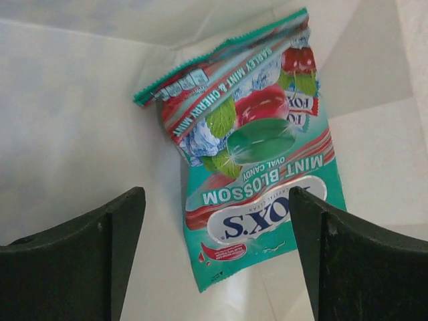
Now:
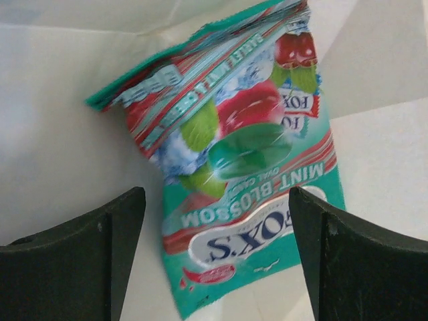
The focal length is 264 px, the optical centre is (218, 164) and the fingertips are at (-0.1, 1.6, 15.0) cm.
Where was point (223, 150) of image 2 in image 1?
[239, 139]
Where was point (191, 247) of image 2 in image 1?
[209, 224]
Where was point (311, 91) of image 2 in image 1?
[312, 94]
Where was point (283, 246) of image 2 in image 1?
[288, 230]
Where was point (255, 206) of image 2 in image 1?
[265, 189]
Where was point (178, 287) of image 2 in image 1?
[196, 261]
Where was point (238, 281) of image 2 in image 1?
[248, 259]
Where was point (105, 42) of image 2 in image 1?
[146, 53]
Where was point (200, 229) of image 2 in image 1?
[218, 207]
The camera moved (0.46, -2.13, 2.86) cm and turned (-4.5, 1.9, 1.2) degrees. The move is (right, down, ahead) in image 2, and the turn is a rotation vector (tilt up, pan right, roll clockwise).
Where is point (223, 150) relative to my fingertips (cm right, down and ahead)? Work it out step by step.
In image 1: (239, 139)
Lens distortion: small
With the camera's turn undone = (239, 139) rotated by (4.5, -1.9, -1.2) degrees = (230, 118)
Parallax in y = 118 − 150 = -32 px
Pixels from centre = 118 − 164 = -46 px
Depth = (focal length × move down − pixels from centre × move ahead) / parallax = (264 × (-2.13) − (-46) × 2.86) / (-32) = (-562.32 − (-131.56)) / (-32) = -430.76 / (-32) = 13.5 cm
Right of the camera = (x − centre x) × depth / focal length = (223 − 218) × 13.5 / 264 = 0.3 cm
Down from the camera = (y − centre y) × depth / focal length = (150 − 164) × 13.5 / 264 = -0.7 cm
Offset = (right, down, depth) − fingertips = (0.3, -0.7, 13.5) − (-0.1, 1.6, 15.0) = (0.4, -2.3, -1.5) cm
Between the fingers? no
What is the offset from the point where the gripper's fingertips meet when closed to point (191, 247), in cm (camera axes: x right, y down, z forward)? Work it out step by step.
In image 1: (209, 224)
Lens distortion: small
With the camera's turn undone = (209, 224) rotated by (4.5, -1.9, -1.2) degrees = (201, 203)
Parallax in y = 203 − 247 = -44 px
Pixels from centre = 203 − 164 = 39 px
Depth = (focal length × move down − pixels from centre × move ahead) / parallax = (264 × (-2.13) − 39 × 2.86) / (-44) = (-562.32 − 111.54) / (-44) = -673.86 / (-44) = 15.3 cm
Right of the camera = (x − centre x) × depth / focal length = (191 − 218) × 15.3 / 264 = -1.6 cm
Down from the camera = (y − centre y) × depth / focal length = (247 − 164) × 15.3 / 264 = 4.8 cm
Offset = (right, down, depth) − fingertips = (-1.6, 4.8, 15.3) − (-0.1, 1.6, 15.0) = (-1.5, 3.2, 0.3) cm
Between the fingers? no
